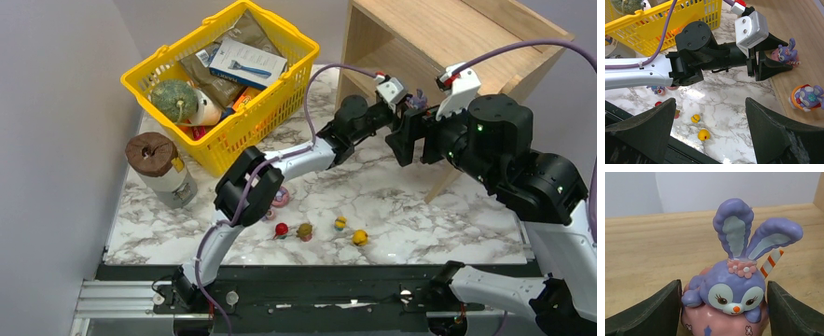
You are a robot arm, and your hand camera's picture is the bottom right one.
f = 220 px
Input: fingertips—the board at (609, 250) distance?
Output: 12.6 cm.
